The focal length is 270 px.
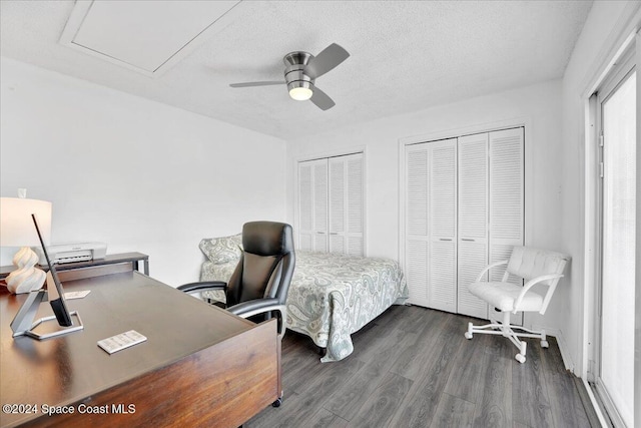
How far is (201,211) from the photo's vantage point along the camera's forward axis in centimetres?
359

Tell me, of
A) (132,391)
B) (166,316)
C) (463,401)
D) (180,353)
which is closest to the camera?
(132,391)

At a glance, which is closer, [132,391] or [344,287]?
[132,391]

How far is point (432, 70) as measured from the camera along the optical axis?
2.44 metres

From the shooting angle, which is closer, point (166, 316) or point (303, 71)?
point (166, 316)

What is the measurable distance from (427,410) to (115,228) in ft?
10.5

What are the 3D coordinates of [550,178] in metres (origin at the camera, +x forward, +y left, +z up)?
(2.62, -2.23, 0.34)

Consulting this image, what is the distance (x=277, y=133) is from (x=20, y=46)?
284cm

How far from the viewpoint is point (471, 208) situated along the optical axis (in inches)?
121

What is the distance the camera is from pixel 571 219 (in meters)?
2.19

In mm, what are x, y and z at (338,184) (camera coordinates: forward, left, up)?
(4184, -272, 450)

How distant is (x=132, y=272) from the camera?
6.59 ft

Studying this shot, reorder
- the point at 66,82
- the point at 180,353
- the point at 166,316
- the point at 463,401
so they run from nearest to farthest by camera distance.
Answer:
the point at 180,353 < the point at 166,316 < the point at 463,401 < the point at 66,82

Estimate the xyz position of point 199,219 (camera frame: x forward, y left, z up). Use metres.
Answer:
(3.57, 1.60, -0.07)

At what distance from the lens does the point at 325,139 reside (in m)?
4.29

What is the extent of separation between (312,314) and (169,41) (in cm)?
239

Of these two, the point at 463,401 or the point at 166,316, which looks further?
the point at 463,401

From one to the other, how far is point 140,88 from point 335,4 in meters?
2.24

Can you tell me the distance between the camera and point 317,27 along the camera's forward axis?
183cm

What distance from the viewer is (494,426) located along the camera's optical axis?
5.07 feet

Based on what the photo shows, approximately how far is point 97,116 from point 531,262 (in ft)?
14.5

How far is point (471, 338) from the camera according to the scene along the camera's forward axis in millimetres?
2570

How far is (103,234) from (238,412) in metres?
2.73
